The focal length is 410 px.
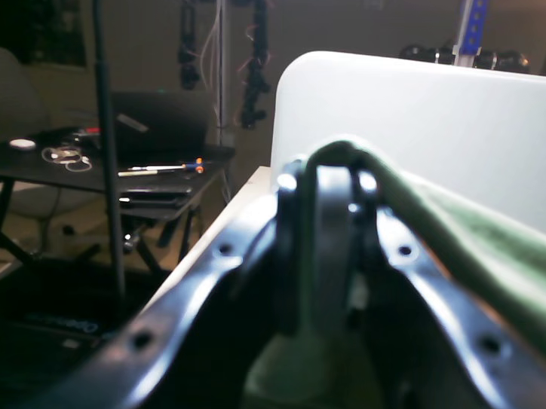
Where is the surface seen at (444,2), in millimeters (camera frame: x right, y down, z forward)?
(1068, -1256, 2463)

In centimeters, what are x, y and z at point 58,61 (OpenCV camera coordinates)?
(-152.5, -102.8, 313.3)

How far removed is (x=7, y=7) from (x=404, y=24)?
267.0 centimetres

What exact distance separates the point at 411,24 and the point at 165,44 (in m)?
1.628

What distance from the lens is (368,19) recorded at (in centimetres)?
257.3

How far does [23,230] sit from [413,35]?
2.353 metres

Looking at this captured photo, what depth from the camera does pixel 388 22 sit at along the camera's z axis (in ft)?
8.392

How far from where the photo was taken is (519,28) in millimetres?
2421

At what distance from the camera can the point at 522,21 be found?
94.88 inches

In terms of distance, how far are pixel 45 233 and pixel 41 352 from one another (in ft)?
2.298

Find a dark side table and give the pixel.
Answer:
[36,166]

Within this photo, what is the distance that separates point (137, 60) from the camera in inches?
116.14

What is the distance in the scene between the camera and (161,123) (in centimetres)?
129.1

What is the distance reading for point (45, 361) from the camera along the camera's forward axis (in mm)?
910
